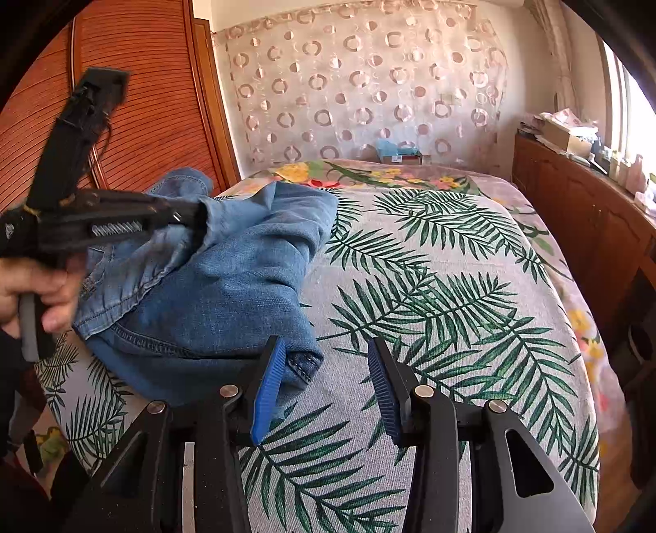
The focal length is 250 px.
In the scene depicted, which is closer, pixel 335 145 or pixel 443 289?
pixel 443 289

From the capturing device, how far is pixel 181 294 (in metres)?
0.169

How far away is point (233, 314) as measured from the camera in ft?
0.515

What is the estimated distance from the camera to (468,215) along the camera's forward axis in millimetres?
305

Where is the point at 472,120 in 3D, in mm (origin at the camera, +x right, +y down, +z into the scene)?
(1088, -1197, 1389)

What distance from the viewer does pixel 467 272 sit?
0.224 meters

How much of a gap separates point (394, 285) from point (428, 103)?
1.925 m

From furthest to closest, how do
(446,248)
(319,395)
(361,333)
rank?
(446,248) > (361,333) > (319,395)

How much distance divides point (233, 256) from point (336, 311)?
95 millimetres

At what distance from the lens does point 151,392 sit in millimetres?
148

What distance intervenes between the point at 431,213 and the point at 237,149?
2.284 meters

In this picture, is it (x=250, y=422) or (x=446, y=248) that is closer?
(x=250, y=422)

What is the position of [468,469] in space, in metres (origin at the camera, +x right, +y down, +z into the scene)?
(0.082, 0.110, 0.099)

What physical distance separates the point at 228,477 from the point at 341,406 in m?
0.115

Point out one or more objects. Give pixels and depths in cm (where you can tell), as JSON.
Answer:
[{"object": "wooden cabinet", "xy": [582, 222]}, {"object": "wooden sliding door", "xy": [144, 123], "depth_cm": 68.7}, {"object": "blue box", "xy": [398, 154], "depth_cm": 165.8}]

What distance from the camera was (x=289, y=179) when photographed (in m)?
1.189

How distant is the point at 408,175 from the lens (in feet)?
3.792

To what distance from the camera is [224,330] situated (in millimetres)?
153
